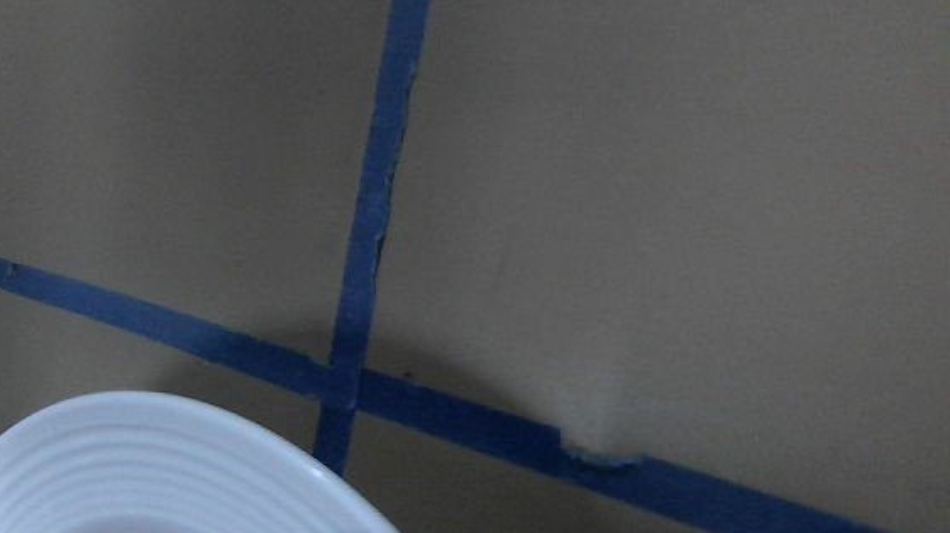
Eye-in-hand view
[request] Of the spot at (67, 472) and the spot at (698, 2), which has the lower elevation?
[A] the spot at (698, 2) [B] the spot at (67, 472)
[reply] A
